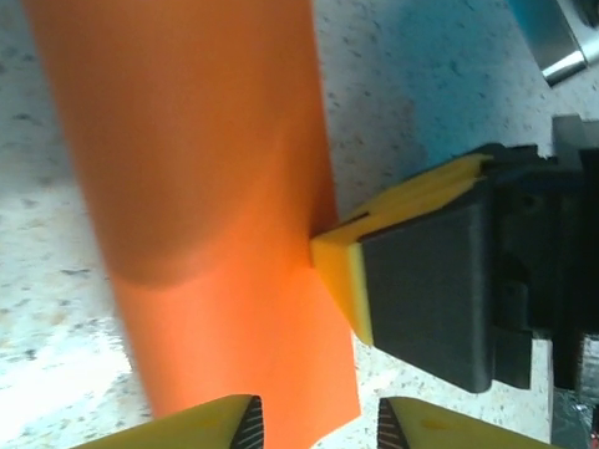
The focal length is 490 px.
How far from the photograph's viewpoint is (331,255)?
0.152 meters

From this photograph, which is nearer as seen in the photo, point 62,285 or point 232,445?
point 232,445

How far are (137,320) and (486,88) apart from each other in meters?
0.159

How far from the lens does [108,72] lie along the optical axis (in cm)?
12.1

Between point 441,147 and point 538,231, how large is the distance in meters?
0.081

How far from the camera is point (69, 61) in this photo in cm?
11.9

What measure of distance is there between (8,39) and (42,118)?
1.9 centimetres

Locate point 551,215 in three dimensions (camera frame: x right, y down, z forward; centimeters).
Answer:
(6.2, -0.2, 11.6)

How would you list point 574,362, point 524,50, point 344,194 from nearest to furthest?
point 574,362 < point 344,194 < point 524,50

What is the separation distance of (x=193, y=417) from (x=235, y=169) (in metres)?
0.084

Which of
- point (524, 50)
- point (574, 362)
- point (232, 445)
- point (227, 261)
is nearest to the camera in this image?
point (232, 445)

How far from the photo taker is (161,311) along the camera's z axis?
0.145 meters

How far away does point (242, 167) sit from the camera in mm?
147

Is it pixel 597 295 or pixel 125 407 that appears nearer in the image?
pixel 597 295

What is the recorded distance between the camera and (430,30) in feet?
0.574

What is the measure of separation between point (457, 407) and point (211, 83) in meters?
0.206

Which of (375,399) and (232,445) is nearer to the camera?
(232,445)

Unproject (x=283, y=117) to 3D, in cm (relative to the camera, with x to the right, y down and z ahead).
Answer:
(-0.5, -3.3, 15.2)

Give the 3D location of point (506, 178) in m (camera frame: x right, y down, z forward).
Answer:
(0.052, -0.011, 0.120)

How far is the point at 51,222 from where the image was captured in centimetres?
12.9

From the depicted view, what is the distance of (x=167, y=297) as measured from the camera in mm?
145

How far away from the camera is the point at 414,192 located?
15.5 cm
